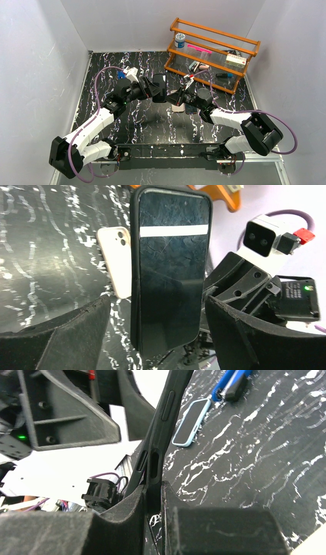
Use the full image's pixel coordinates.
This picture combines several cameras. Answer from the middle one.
> aim check on the black phone case located at [134, 281], tolerance 10 millimetres
no
> How far are the tips of the gripper jaws from the cream phone located at [115, 266]? (Unit: millimetres)
229 millimetres
> How far is the black phone case located at [134, 281] from where the picture was taken? (Unit: millimetres)
133 millimetres
